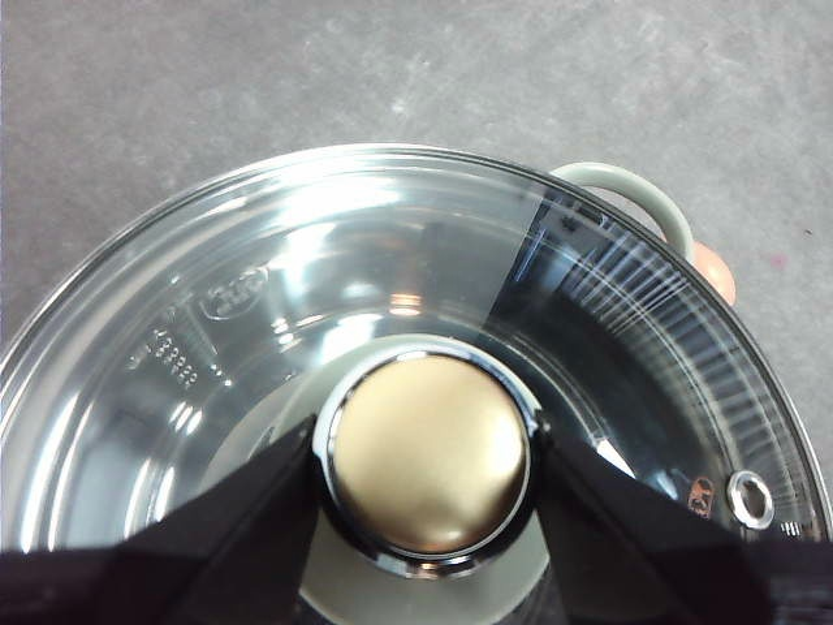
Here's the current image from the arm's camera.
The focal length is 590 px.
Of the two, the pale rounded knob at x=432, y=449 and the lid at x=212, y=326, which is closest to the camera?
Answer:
The pale rounded knob
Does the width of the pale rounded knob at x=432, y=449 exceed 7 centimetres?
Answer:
No
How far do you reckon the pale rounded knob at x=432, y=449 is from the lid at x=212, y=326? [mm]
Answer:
Around 135 millimetres
